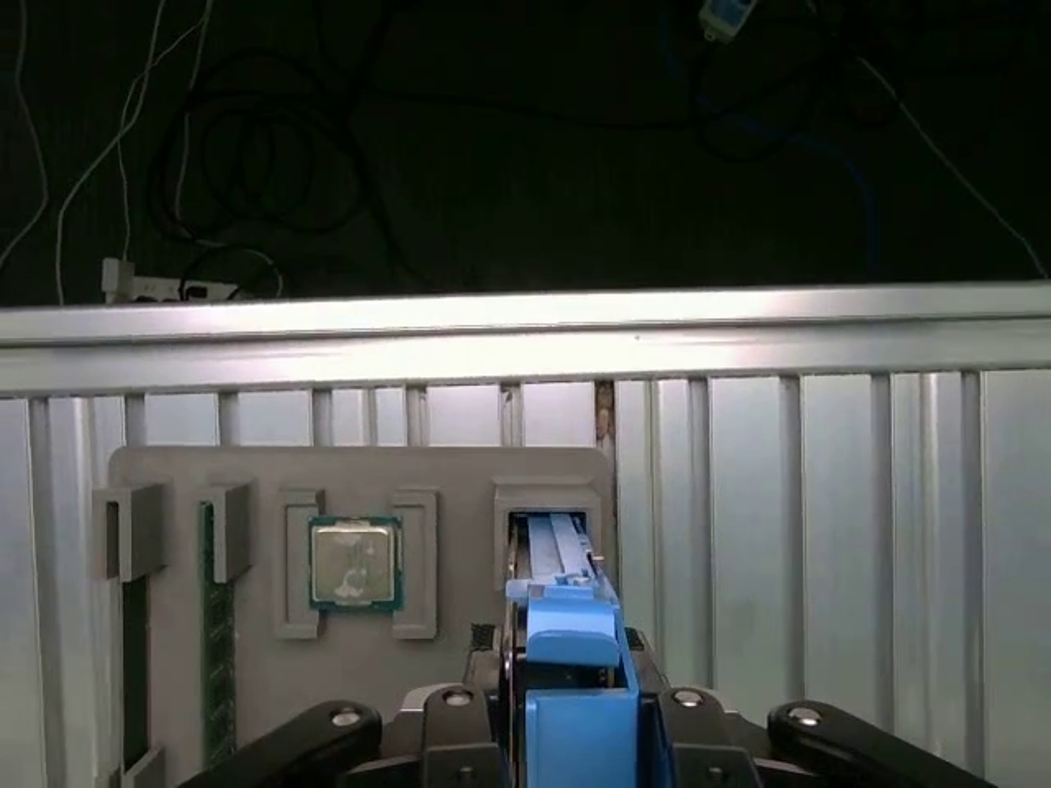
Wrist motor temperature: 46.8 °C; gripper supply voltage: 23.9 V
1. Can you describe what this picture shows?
A black gripper holds a blue and black part at a slot in a grey fixture that also holds a processor chip and green circuit boards, all on a ridged metal surface with cables lying in the dark area beyond.
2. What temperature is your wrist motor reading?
My wrist motor is reading 46.8 °C.
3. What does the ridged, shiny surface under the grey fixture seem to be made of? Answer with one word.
Metal
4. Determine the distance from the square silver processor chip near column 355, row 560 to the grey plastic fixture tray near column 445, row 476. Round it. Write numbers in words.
five centimetres
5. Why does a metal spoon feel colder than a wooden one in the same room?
Metal conducts heat away from your hand faster than wood does.
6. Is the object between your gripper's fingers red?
No, it's blue and black.
